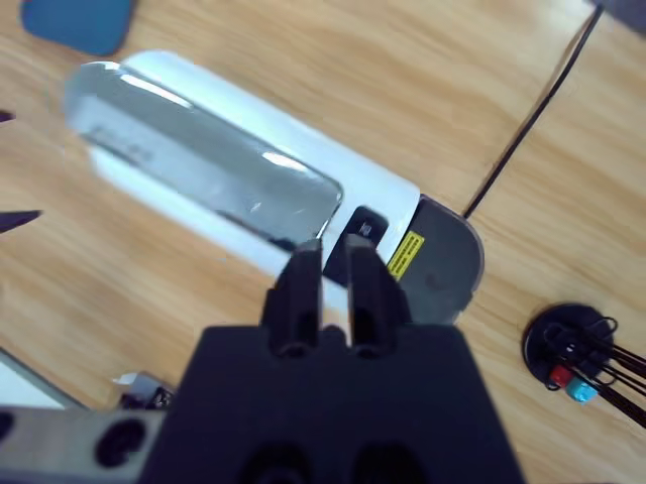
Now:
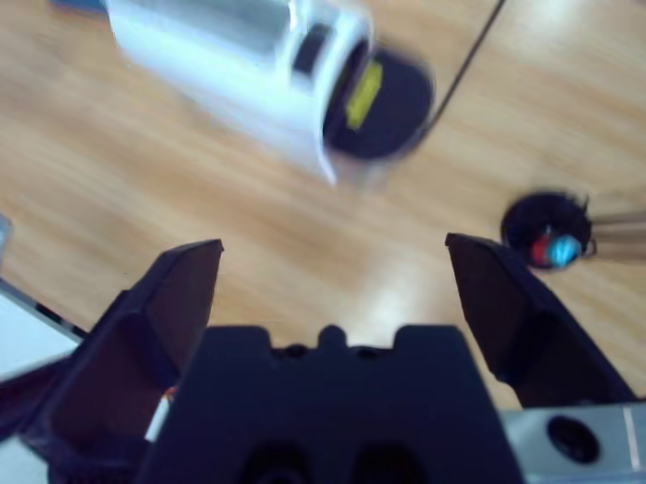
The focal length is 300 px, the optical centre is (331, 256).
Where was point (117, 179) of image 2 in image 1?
[114, 252]
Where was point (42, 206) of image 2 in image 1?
[33, 271]
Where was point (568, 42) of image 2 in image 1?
[617, 142]
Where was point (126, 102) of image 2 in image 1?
hidden
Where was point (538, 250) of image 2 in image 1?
[558, 372]
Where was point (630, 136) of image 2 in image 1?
out of view
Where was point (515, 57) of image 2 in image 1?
[557, 156]
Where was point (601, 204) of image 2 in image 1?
[627, 319]
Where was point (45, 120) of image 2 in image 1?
[33, 178]
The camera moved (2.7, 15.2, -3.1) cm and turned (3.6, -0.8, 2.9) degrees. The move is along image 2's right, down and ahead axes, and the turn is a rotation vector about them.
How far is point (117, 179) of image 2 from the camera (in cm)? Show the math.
Same point in image 1: (114, 252)
Lens distortion: small
Without the rotation = (114, 252) rotated by (-3.6, 0.8, -2.9) degrees = (120, 282)
Shift in y = 282 - 179 = 103 px
Pixels from centre = 282 - 256 = 26 px
Depth = (focal length * move down - pixels from centre * move ahead) / shift = (300 * 15.2 - 26 * (-3.1)) / 103 = (4560 - (-80.6)) / 103 = 4640.6 / 103 = 45.1 cm
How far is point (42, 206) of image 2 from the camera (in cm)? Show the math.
Same point in image 1: (33, 271)
Lens distortion: too large to triangulate
Depth ≈ 46.7 cm
